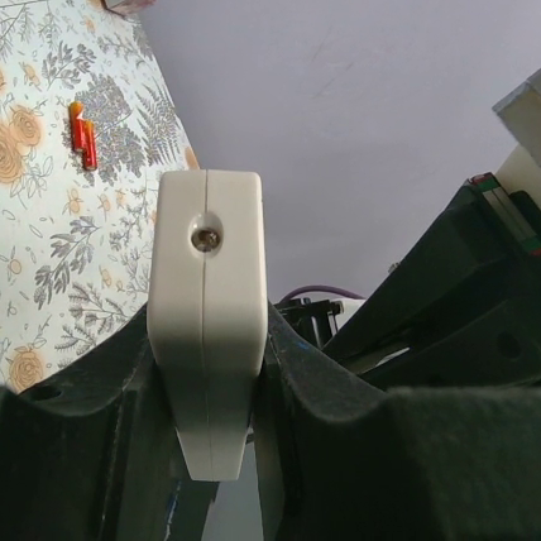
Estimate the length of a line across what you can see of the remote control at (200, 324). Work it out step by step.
Real span ≈ 1.9 cm
Opposite edges: (148, 322), (266, 328)
Span in the image = √((266 − 148)² + (328 − 322)²) = 118 px
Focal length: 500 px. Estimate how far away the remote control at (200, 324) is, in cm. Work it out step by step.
Distance from the camera = focal length × real span ÷ span in the image = 500 × 1.9 ÷ 118 = 8.1 cm
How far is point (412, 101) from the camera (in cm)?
65.0
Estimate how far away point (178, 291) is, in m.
0.08
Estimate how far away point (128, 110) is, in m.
0.52
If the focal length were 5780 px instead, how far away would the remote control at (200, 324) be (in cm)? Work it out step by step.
Distance from the camera = focal length × real span ÷ span in the image = 5780 × 1.9 ÷ 118 = 93.1 cm
